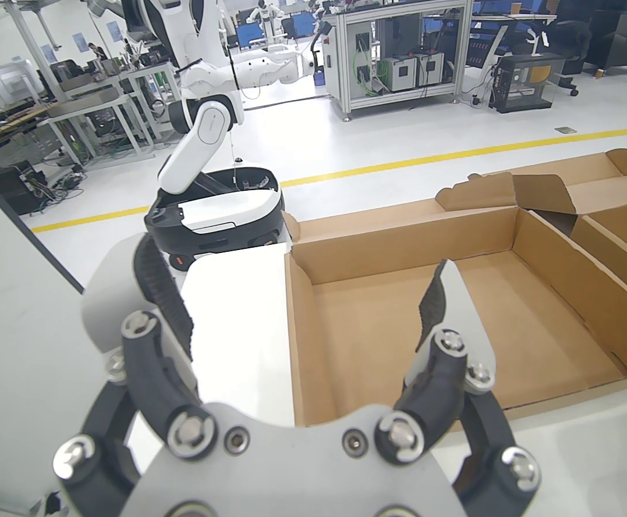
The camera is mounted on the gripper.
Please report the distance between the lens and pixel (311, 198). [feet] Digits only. 6.3
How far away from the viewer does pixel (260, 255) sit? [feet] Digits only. 1.6
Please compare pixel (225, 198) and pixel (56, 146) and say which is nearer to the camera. pixel (225, 198)
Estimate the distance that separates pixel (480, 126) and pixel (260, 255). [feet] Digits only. 8.8
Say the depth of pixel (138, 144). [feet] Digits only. 10.7
